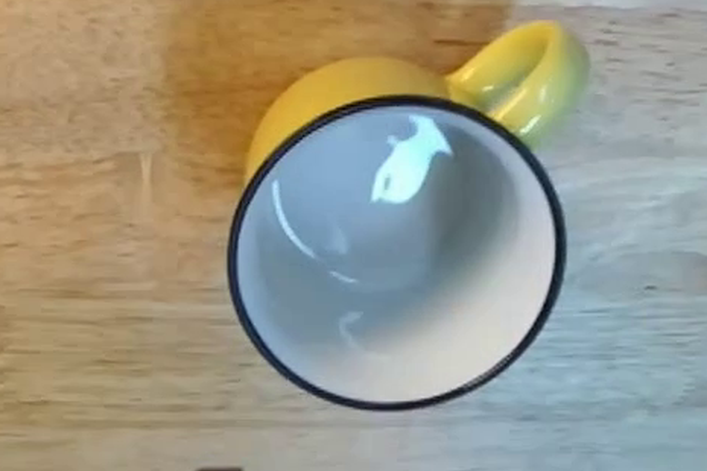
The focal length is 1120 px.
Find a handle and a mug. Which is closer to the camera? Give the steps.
Handle: pixel (522, 81), depth: about 32.8 cm
Mug: pixel (400, 222), depth: about 39.5 cm
Comparison: 32.8 < 39.5
Answer: handle
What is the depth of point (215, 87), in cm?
37.4
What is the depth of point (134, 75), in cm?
37.0
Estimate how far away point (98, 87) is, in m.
0.37
